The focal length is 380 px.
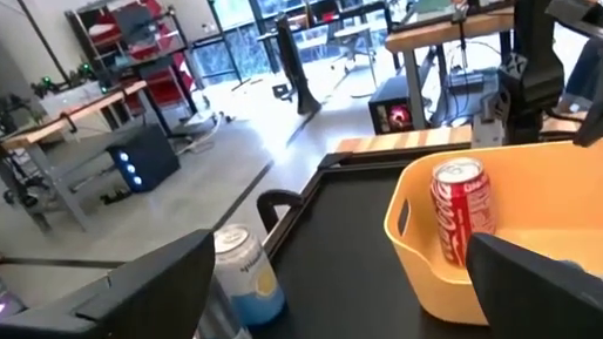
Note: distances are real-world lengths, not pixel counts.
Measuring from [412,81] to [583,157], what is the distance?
66.16 inches

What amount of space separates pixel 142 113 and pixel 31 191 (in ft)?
4.14

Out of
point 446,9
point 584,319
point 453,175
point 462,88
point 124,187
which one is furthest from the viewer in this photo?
point 124,187

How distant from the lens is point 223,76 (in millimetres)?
5351

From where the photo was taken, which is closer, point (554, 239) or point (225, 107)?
point (554, 239)

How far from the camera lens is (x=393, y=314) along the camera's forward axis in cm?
42.8

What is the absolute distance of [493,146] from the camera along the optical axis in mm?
649

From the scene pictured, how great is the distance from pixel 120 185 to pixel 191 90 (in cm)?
191.3

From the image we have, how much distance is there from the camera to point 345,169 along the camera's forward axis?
0.77 meters

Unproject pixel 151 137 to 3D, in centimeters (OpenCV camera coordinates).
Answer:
(-136.4, -28.6, 349.8)

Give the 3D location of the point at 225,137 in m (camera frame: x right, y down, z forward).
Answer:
(-0.820, -0.340, 4.157)

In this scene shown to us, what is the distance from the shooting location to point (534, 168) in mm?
434

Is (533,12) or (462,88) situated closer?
(533,12)

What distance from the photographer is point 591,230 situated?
0.43m

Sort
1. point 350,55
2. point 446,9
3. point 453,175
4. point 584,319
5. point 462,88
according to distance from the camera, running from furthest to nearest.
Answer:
point 350,55 > point 462,88 > point 446,9 > point 453,175 > point 584,319

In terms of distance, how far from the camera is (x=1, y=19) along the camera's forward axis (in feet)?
13.28

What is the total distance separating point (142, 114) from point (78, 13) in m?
1.54

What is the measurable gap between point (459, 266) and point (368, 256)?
127mm

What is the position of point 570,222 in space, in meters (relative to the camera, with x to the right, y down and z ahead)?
(0.321, 0.063, 0.441)

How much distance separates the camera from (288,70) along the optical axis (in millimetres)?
3957

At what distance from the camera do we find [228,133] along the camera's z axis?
426.7cm

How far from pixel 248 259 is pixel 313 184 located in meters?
0.33

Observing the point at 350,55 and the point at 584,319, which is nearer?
the point at 584,319
